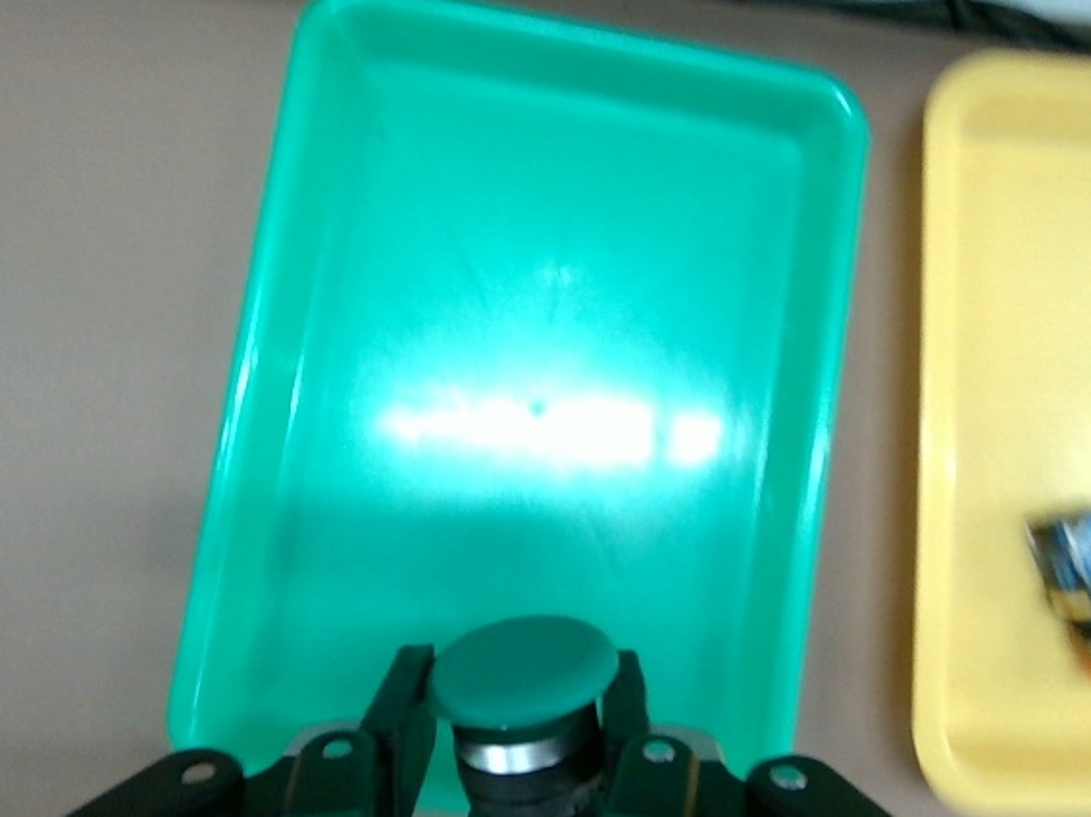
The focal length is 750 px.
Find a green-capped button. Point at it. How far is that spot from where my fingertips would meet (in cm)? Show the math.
Where the fingertips would meet: at (521, 695), depth ≈ 16.4 cm
Green-capped button: at (524, 677), depth ≈ 14.6 cm
Ahead = object depth − fingertip depth = 14.6 − 16.4 = -1.8 cm
Right of the fingertips ≈ 0.2 cm
Down from the fingertips ≈ -1.0 cm
Total distance = √(ahead² + right² + down²) = √((-1.8)² + 0.2² + (-1.0)²) = 2.1 cm
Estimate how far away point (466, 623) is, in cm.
32.4
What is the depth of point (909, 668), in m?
0.34
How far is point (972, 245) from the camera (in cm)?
35.5
